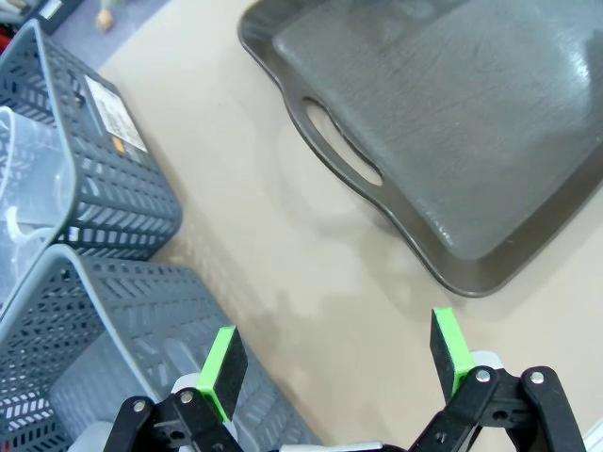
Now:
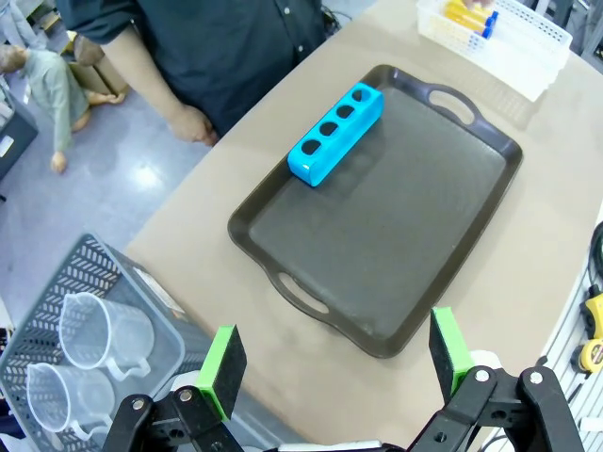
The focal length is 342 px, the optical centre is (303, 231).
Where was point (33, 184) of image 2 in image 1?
[76, 44]
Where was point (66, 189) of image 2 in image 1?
[109, 48]
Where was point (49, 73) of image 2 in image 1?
out of view
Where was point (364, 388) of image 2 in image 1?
[410, 340]
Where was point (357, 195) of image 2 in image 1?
[460, 15]
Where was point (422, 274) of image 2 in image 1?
[551, 165]
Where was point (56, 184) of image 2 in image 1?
[99, 43]
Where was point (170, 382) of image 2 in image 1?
[43, 257]
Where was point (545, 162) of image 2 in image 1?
out of view
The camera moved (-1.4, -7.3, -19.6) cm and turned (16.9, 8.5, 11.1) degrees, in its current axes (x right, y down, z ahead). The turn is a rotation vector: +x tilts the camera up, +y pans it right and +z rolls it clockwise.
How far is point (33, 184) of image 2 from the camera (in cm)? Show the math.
Match in image 1: (76, 44)
Lens distortion: too large to triangulate
Estimated depth ≈ 177.6 cm
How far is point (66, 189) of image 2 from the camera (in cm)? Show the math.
Match in image 1: (109, 48)
Lens distortion: too large to triangulate
Estimated depth ≈ 170.3 cm
